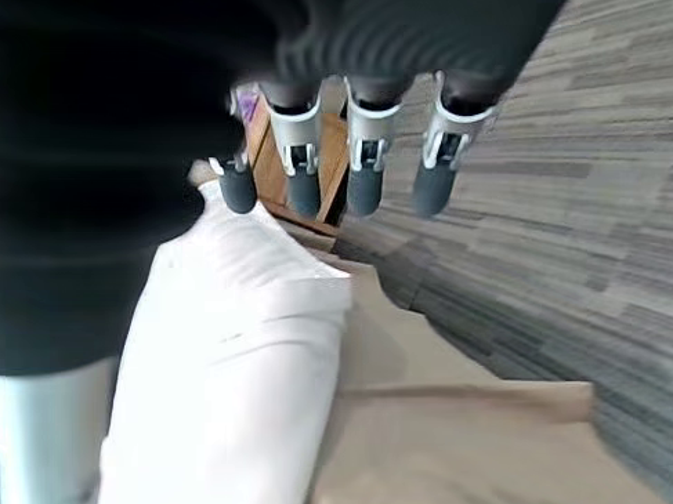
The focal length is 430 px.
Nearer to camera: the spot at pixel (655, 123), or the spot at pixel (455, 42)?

The spot at pixel (455, 42).

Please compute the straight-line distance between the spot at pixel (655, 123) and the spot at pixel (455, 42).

83.4 cm.

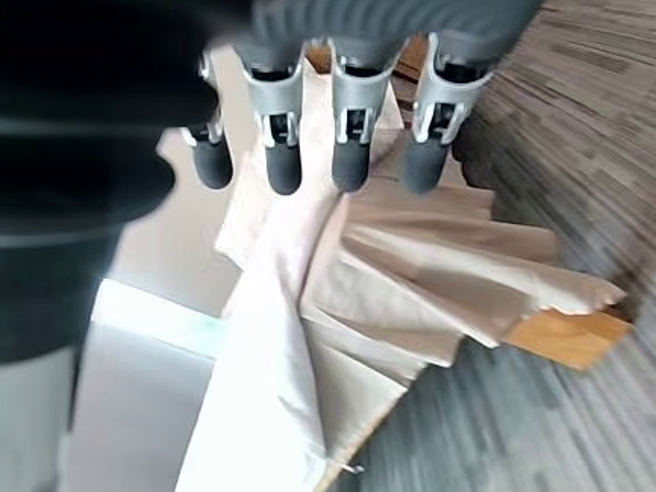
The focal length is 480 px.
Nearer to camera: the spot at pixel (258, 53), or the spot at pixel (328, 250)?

The spot at pixel (258, 53).

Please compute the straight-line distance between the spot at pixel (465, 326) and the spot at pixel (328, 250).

25.7 cm.

